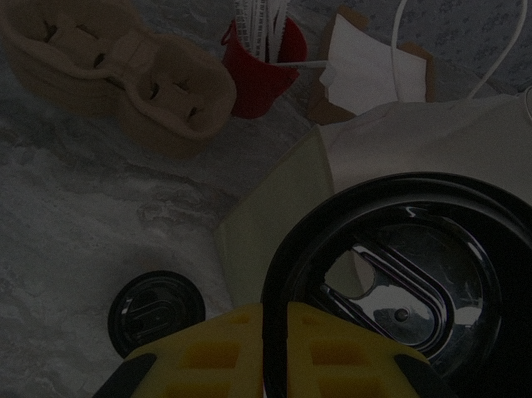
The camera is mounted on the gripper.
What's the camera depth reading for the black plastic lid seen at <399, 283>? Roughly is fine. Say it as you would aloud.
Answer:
four inches
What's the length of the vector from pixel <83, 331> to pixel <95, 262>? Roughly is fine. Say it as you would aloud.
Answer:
three inches
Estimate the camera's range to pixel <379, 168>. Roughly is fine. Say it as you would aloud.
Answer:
seven inches
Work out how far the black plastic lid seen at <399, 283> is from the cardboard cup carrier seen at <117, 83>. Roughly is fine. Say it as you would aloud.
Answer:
twelve inches
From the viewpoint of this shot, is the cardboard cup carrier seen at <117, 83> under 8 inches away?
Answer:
nope
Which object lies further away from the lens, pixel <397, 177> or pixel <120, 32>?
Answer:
pixel <120, 32>
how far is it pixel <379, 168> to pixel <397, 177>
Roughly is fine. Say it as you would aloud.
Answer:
four inches
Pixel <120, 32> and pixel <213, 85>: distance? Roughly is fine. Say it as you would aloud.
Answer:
four inches
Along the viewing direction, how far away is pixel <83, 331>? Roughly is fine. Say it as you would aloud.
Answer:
thirteen inches
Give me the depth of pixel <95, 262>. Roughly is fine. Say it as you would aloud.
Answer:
fourteen inches
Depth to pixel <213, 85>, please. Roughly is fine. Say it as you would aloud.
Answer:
fifteen inches
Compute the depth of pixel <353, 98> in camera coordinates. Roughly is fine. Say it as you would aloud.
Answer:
twenty inches
